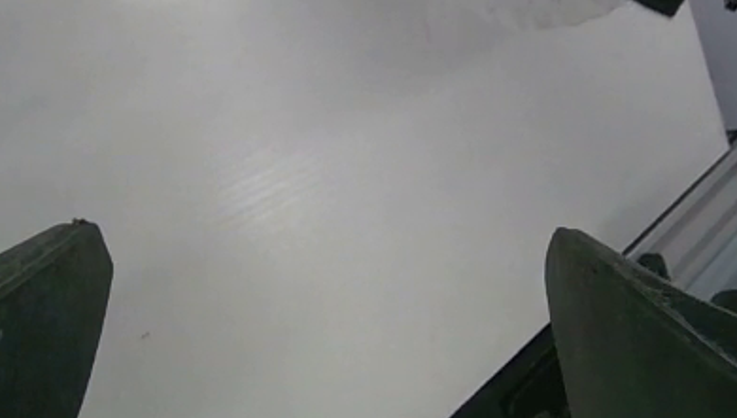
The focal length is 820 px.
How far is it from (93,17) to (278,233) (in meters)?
0.137

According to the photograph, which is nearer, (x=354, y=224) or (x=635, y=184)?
(x=354, y=224)

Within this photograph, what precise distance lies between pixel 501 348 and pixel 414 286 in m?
0.086

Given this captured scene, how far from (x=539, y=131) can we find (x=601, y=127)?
72 mm

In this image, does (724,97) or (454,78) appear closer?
(454,78)

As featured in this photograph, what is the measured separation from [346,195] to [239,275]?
0.077 metres

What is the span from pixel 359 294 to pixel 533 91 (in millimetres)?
193

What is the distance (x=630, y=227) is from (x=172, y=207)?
372 millimetres

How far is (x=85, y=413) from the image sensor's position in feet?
1.153

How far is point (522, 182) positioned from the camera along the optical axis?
0.536 meters

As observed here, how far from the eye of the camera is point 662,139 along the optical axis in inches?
25.42

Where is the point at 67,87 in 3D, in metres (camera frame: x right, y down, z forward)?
(-0.129, -0.052, 0.344)

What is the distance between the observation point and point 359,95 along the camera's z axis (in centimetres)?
44.8

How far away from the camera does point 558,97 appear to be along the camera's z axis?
56.0cm

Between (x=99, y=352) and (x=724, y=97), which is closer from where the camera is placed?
(x=99, y=352)

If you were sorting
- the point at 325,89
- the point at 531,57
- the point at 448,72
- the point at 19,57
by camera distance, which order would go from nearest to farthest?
the point at 19,57 → the point at 325,89 → the point at 448,72 → the point at 531,57

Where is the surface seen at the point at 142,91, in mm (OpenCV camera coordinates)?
(-103, -53, 367)

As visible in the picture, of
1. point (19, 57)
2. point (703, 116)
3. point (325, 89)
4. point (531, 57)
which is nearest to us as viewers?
point (19, 57)

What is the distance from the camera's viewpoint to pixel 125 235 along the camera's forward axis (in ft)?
1.188

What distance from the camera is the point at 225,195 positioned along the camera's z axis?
39.4 cm

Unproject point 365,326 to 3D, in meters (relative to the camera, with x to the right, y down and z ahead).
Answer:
(-0.002, 0.063, 0.450)

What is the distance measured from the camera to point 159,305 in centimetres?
37.3

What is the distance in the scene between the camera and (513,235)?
0.528 meters
